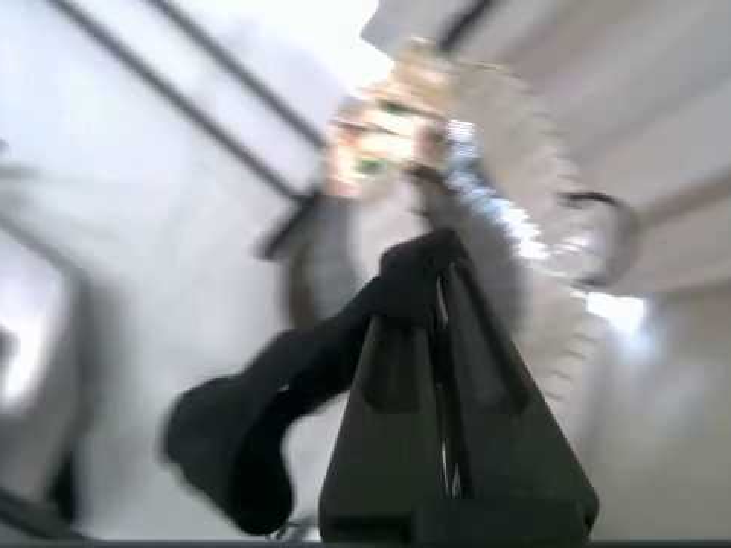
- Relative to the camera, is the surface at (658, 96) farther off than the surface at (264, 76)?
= no
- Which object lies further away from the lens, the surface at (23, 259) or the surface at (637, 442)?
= surface at (637, 442)
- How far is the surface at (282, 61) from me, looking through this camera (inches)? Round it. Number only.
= 42
